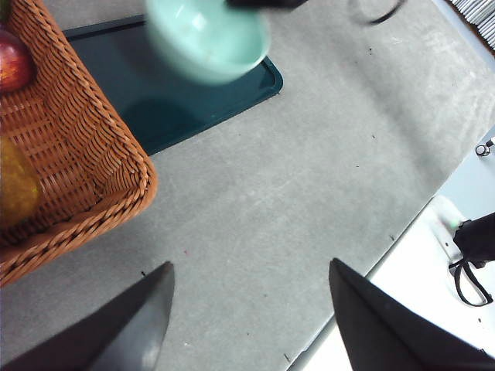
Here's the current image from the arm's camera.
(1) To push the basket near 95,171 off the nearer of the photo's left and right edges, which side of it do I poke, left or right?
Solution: right
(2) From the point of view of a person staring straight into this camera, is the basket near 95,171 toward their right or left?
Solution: right
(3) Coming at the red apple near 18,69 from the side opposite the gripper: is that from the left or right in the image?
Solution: left
